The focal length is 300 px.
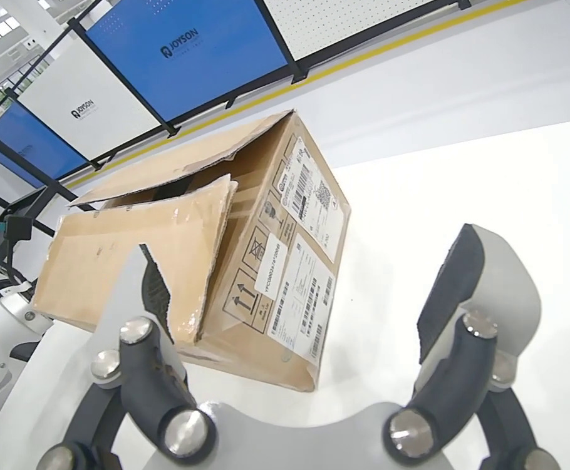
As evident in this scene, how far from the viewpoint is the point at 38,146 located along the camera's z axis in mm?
3395

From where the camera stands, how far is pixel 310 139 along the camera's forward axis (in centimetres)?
31.8

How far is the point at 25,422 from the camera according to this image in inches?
21.29

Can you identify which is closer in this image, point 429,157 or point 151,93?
point 429,157

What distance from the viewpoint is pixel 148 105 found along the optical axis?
2.866 meters

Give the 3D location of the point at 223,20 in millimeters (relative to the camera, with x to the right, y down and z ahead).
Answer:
(-458, -1512, 2106)

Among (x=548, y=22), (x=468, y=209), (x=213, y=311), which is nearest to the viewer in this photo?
(x=213, y=311)

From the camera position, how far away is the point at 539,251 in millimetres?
258

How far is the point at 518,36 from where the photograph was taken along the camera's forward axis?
134.0 cm

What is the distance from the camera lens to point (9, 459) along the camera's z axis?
51.1 cm

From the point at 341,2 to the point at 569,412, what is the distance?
2380mm

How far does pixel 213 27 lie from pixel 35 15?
3.298 meters

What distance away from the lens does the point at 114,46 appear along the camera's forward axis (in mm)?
2412

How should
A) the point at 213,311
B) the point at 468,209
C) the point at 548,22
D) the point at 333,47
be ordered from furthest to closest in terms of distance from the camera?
the point at 333,47 > the point at 548,22 > the point at 468,209 > the point at 213,311

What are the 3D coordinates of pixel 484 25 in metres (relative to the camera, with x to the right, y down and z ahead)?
(1.131, -1.188, 1.528)

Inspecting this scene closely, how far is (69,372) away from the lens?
55.3 cm

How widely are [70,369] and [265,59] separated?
93.05 inches

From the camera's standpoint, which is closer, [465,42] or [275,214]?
[275,214]

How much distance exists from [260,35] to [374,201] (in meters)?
2.274

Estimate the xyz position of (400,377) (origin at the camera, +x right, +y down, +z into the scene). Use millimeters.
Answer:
(102, 131, 271)

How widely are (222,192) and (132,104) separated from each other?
10.438ft

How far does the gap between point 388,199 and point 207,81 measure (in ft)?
8.577

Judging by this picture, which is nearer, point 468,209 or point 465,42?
point 468,209
